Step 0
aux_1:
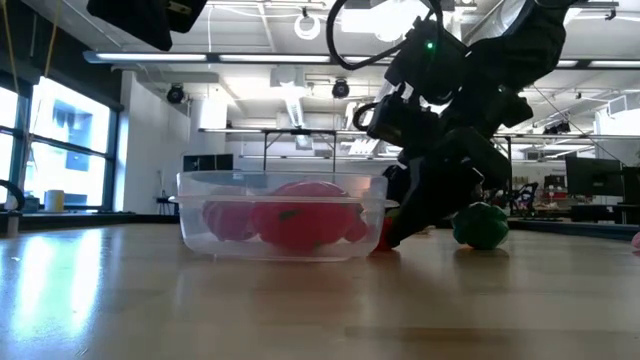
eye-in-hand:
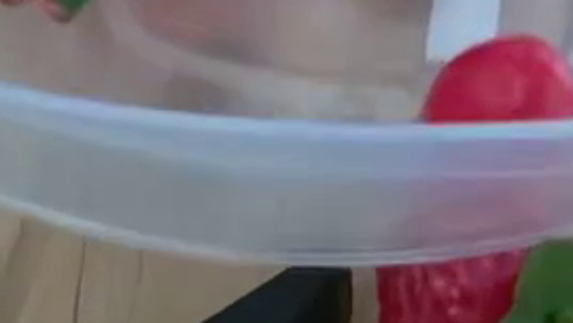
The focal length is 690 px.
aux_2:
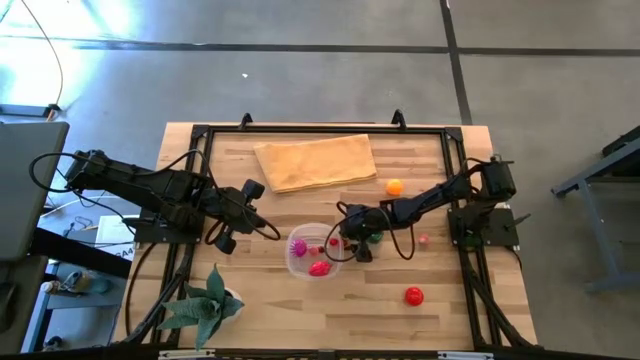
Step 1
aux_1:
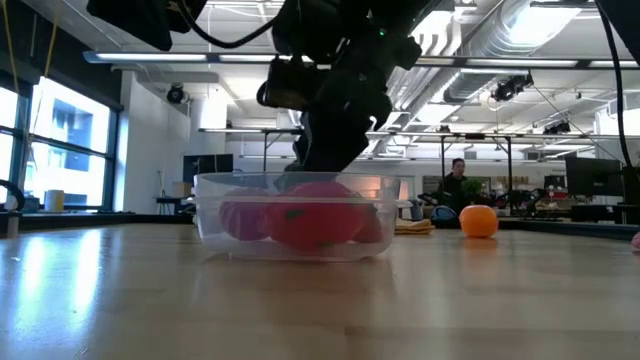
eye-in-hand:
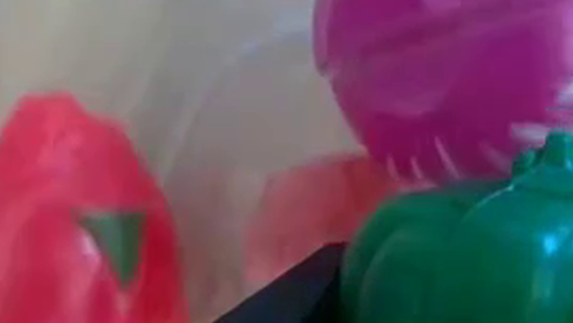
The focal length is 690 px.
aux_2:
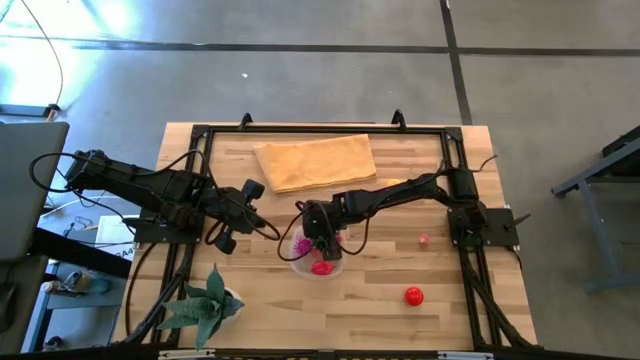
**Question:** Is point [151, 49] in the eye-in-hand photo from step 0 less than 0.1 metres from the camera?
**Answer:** nope

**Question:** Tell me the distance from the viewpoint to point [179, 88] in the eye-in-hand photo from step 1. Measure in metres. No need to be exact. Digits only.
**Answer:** 0.18

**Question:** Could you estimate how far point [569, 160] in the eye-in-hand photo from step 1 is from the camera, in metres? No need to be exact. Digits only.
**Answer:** 0.09

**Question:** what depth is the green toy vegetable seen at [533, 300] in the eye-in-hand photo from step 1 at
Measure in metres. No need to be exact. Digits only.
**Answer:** 0.07

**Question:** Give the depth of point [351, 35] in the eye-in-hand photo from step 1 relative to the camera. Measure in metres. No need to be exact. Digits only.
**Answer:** 0.12

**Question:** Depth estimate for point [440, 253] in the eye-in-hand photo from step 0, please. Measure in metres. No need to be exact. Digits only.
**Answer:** 0.08

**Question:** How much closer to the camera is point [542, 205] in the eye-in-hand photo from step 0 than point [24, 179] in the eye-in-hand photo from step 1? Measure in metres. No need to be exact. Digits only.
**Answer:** 0.05

